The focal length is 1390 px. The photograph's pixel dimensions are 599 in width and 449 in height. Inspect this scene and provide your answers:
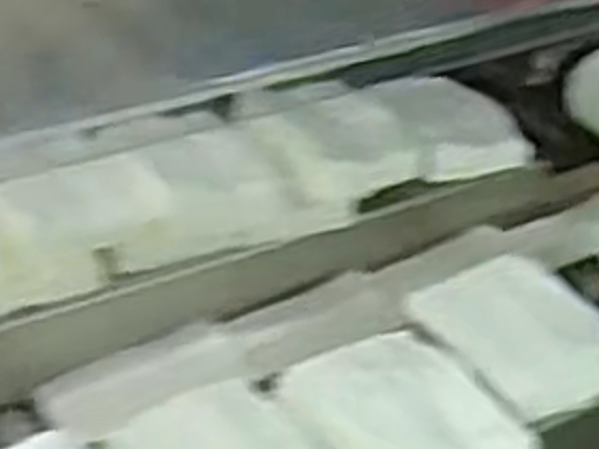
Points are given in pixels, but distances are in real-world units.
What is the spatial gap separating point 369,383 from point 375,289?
0.145 metres

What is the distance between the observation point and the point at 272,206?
2.460ft

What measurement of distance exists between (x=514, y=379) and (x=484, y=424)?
60mm

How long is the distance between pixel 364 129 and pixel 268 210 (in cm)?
8.5

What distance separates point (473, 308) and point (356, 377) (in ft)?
0.301

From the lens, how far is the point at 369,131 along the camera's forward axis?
0.794m

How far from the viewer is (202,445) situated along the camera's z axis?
583 millimetres

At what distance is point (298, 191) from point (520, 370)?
0.561 feet

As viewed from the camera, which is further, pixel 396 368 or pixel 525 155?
pixel 525 155

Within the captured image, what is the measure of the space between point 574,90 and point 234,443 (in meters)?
0.441

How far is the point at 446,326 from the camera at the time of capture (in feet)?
2.230

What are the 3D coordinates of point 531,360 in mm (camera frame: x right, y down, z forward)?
(112, 65, 660)

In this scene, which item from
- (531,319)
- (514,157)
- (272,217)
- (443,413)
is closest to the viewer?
(443,413)

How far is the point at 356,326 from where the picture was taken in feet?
2.456

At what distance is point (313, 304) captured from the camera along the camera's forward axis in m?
0.762

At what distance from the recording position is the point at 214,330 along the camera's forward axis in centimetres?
76.0

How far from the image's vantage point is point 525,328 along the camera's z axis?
2.198ft

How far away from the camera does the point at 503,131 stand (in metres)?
0.848

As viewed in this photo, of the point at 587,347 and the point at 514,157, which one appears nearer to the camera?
the point at 587,347

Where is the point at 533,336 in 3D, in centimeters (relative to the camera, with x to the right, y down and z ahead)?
(11.4, 5.5, 66.7)

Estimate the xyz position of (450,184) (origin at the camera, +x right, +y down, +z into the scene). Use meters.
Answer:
(0.090, -0.024, 0.826)

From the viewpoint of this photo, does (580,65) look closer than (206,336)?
No

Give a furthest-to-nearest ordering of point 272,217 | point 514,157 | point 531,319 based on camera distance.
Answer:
point 514,157 → point 272,217 → point 531,319
